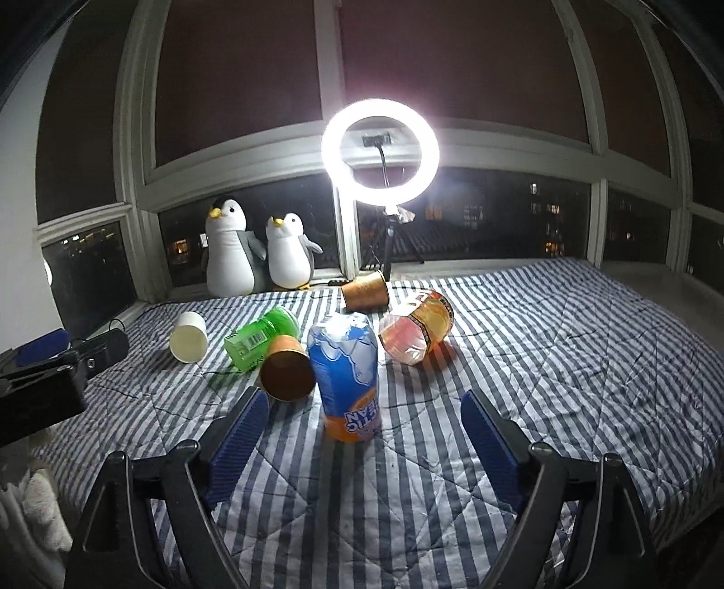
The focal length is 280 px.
Operator: If the arm must grab whichever item is horizontally nearer the left edge of the image, which does it take, the white cup at (189, 342) or the brown cup at (365, 293)?
Robot: the white cup
Operator: Of the two sideways gaps around the white cup at (189, 342), is the gap to the left border the larger one?
Robot: no
